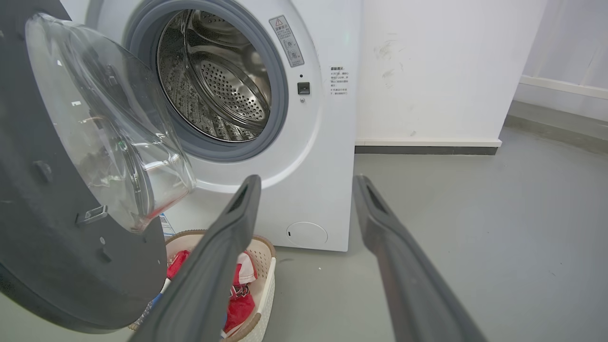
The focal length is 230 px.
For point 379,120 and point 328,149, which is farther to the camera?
point 379,120

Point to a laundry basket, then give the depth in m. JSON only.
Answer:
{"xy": [264, 257], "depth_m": 0.589}

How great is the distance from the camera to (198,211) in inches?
25.61

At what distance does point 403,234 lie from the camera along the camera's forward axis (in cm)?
7.6

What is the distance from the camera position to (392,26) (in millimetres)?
832

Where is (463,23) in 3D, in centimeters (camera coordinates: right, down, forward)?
(57.4, -51.0, 79.7)

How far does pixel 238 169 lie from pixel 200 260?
0.511 meters

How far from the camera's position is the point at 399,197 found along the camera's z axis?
2.857 feet

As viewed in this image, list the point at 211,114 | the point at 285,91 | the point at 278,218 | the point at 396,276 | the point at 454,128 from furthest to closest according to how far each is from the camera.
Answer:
the point at 454,128 → the point at 211,114 → the point at 278,218 → the point at 285,91 → the point at 396,276

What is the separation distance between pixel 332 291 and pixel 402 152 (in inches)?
29.36

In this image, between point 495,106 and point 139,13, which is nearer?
point 139,13

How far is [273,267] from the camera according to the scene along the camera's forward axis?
1.597ft

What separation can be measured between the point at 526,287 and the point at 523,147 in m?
0.833

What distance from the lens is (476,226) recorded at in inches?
28.78

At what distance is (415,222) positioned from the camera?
76.9cm

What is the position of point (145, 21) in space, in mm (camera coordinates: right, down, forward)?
(-281, -266, 412)

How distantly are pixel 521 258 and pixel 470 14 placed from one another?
2.639 ft

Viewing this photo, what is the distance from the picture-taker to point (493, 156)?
1.040 metres
